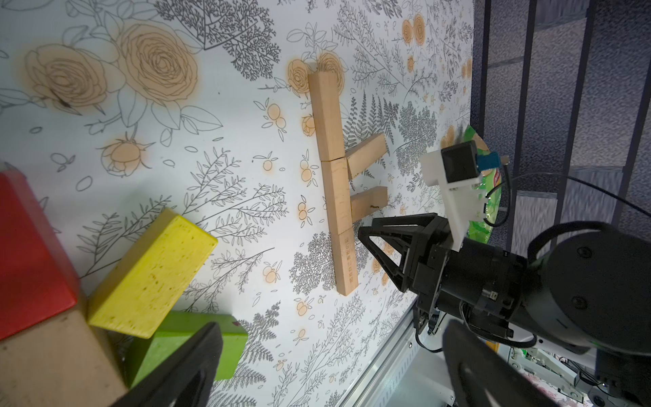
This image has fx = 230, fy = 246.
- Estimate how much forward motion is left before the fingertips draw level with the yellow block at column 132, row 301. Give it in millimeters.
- 20 millimeters in the pointing direction.
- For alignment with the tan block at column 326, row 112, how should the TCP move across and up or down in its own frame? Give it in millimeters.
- Shift 2 millimeters to the left and 61 millimeters up.
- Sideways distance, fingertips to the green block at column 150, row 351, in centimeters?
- 9.7 centimeters to the left, roughly.
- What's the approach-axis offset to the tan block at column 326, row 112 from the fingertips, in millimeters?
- Something like 165 millimeters.
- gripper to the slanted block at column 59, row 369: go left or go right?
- I'd say left.
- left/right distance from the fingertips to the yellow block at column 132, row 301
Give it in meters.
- Should be 0.100 meters to the left.
